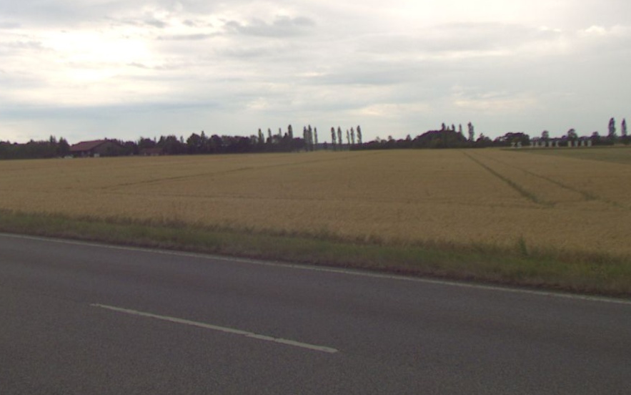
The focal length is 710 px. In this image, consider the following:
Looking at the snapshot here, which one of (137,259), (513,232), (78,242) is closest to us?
(137,259)

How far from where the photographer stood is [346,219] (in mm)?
18099

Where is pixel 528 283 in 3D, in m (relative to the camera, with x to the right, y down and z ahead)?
(2.50, 0.98, 9.31)

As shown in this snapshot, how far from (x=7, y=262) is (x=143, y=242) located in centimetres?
299

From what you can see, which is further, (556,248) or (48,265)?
(556,248)

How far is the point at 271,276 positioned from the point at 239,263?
1.34 metres

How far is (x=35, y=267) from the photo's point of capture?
10134 mm

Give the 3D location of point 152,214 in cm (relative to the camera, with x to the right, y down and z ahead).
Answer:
(-448, 46, 1925)

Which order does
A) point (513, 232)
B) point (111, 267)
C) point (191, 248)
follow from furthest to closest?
point (513, 232) > point (191, 248) > point (111, 267)

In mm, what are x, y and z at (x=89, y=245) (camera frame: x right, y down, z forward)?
(-4302, 916, 13170)

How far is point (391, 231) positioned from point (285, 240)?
2857mm

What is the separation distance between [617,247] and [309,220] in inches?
274

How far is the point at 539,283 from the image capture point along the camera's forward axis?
365 inches

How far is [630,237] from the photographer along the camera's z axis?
1447 cm

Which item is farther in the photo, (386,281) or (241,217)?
(241,217)

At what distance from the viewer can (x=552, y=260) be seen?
34.1ft

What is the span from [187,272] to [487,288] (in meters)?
3.83

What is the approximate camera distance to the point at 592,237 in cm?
1423

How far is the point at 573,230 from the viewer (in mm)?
15634

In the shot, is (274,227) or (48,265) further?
(274,227)

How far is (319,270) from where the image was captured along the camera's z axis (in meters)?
10.3

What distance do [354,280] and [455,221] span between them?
828 cm

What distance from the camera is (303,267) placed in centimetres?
1067
